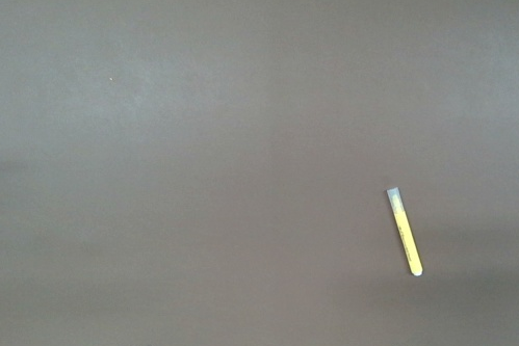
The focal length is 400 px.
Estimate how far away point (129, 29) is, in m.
0.53
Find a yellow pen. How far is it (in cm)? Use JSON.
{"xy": [404, 232], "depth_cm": 57.5}
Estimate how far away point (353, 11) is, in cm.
52.5
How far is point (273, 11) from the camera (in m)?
0.53
